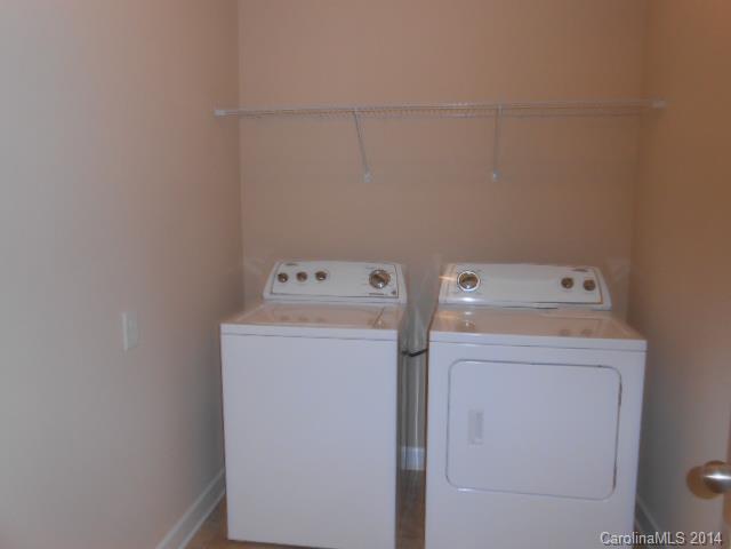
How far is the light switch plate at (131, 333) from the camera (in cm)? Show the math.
Edge pixels: (129, 311), (130, 349)
True size ≈ 12.4 cm
Size in pixels = √((130 - 129)² + (349 - 311)²) = 38 px
Focal length ≈ 550 px
Depth = focal length × true size / size in pixels = 550 × 12.4 / 38 = 179.5 cm
